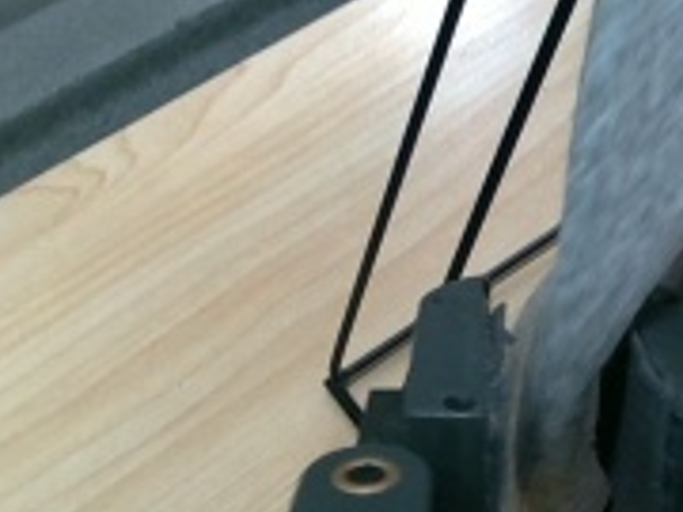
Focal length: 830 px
**Question:** delta depth point (x=328, y=293) vs point (x=681, y=331)? Reply in plain English.
**Answer:** 19.6 cm.

**Question:** What's the as-the-crow-flies distance from point (x=278, y=301) to point (x=362, y=81)? Reply in plain English.
**Answer:** About 10.7 cm, straight-line.

**Question:** What's the distance to point (x=278, y=301) from the camera position? Reply in plain English.
**Answer:** About 28.4 cm.

**Question:** If you measured straight from point (x=332, y=267) to point (x=681, y=331) with a ruler, what would you get? Reply in plain English.
**Answer:** Best guess: 20.6 cm.

**Question:** How far off is point (x=392, y=267) from whoever took this picture? Reply in plain English.
**Answer:** It's roughly 28.4 cm from the lens.

**Question:** depth from camera for point (x=362, y=81)
Reply in plain English.
**Answer:** Roughly 34.0 cm.

**Question:** Taking depth into account, what's the distance between point (x=240, y=430) and point (x=392, y=267)? Reply in plain English.
**Answer:** Close to 7.4 cm.

